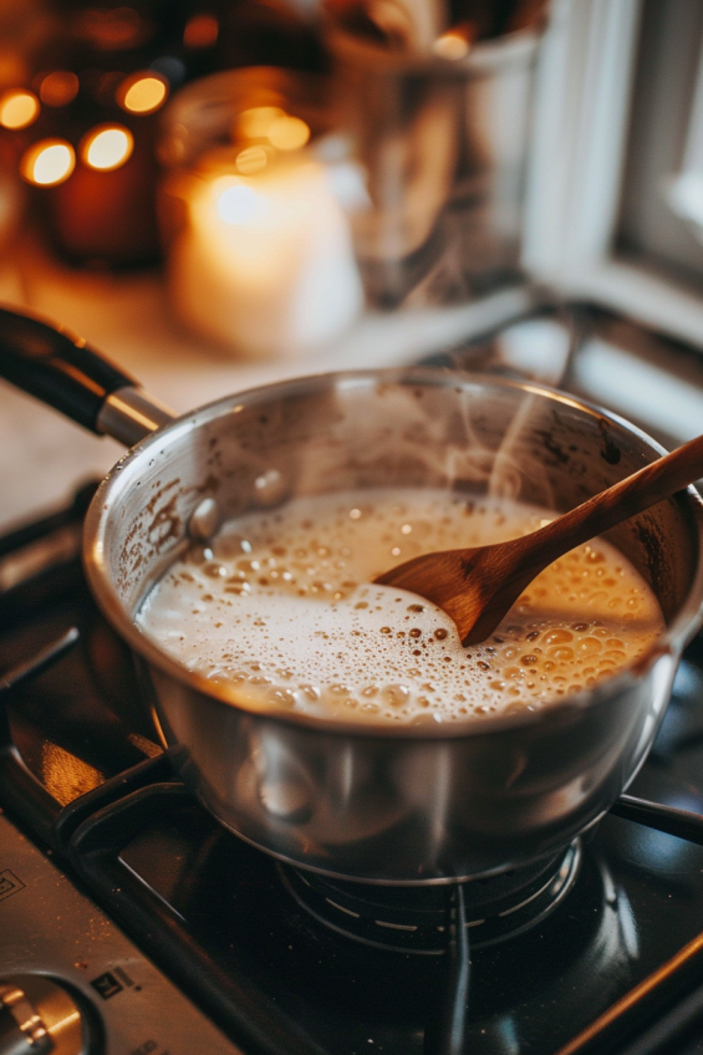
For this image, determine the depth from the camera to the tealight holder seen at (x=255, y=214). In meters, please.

approx. 0.675 meters

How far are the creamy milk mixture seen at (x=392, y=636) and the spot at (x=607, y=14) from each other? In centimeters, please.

approx. 33.8 centimeters

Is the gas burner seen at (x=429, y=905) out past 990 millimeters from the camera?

nope

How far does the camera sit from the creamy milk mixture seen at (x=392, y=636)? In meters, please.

approx. 0.496 meters

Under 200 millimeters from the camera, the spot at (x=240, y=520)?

nope

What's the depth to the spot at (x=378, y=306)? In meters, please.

approx. 0.758 meters

